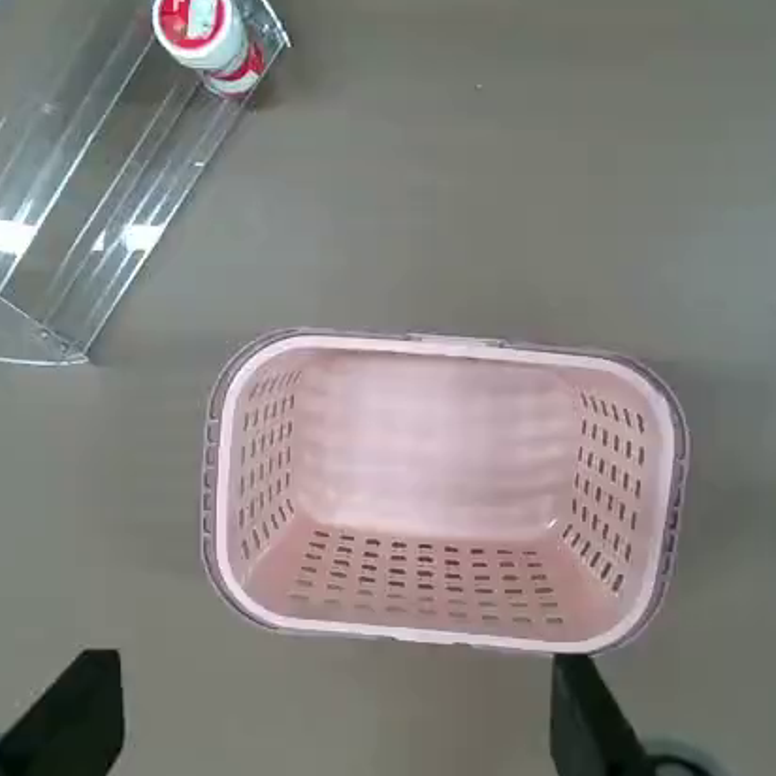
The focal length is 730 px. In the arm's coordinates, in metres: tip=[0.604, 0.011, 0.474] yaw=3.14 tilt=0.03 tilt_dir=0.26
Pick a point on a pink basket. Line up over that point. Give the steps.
Pink basket: pixel (434, 349)
Where the gripper would land: (393, 412)
Offset right in the image ~ 0.029 m
Offset up in the image ~ 0.058 m
Image right, in the arm's axes = (cos(yaw), sin(yaw)) = (cos(3.14), sin(3.14)) = (-1.000, 0.002)
Image up, in the arm's axes = (-sin(yaw), cos(yaw)) = (-0.002, -1.000)
Move = offset right * image right + offset up * image up = 0.029 * (-1.000, 0.002) + 0.058 * (-0.002, -1.000) = (-0.029, -0.058) m
Goal = tip + move = (0.604, 0.011) + (-0.029, -0.058) = (0.575, -0.047) m
Distance to move = sqrt((-0.029)**2 + (-0.058)**2) = 0.065 m
Lined up before moving (within 0.02 m)? 0.065 >= 0.02, so no
